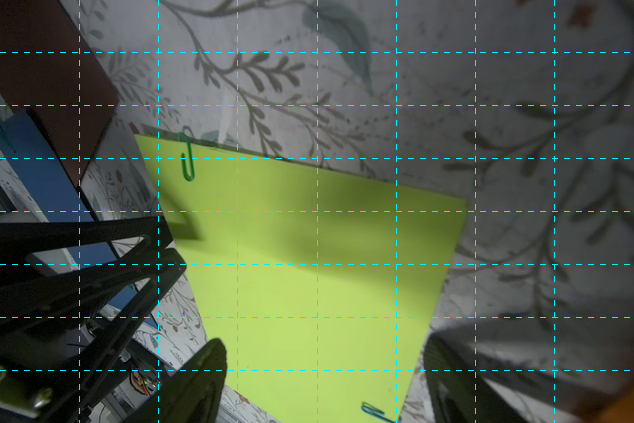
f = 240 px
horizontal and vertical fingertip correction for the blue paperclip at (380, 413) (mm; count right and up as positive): (+27, -58)
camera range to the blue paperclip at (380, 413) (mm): 129
